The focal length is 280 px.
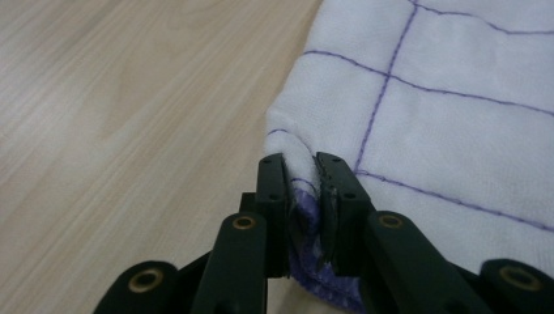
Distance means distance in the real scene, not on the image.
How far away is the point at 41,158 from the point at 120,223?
0.06m

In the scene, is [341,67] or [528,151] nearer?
[528,151]

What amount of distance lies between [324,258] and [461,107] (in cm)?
8.7

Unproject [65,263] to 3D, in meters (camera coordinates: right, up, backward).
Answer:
(-0.085, -0.043, -0.113)

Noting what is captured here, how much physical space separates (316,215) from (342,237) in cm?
1.3

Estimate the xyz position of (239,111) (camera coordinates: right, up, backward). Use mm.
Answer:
(-17, 21, -135)

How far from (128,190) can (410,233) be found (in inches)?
4.45

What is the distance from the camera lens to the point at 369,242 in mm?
66

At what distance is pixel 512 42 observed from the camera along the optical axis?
5.44 inches

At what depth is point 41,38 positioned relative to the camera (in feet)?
0.58

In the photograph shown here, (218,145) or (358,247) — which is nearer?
(358,247)

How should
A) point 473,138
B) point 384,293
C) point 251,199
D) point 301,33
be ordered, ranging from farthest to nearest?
point 301,33 > point 473,138 > point 251,199 > point 384,293

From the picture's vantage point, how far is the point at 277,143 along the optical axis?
0.10 metres

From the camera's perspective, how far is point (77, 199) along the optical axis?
0.410 ft

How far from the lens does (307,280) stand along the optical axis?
0.279ft

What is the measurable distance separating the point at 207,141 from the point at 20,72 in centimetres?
13.0

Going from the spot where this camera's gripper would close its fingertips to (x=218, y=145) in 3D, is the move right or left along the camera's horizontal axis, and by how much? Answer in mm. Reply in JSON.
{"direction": "left", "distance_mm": 36}

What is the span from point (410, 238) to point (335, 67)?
0.297ft

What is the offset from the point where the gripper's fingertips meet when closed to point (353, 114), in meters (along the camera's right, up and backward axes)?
(0.022, 0.024, -0.005)

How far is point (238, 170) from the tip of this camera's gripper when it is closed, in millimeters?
29

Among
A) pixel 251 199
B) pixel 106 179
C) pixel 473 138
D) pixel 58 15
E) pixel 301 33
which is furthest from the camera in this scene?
pixel 58 15

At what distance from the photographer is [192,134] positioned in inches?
5.23

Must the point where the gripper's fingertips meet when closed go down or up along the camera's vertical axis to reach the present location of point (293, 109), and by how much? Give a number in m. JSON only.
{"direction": "up", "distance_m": 0.026}

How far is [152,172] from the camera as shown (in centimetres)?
12.7

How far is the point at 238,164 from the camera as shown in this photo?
124 mm

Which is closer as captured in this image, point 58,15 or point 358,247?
point 358,247

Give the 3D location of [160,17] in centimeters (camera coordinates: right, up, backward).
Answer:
(-7.0, 8.4, -17.1)
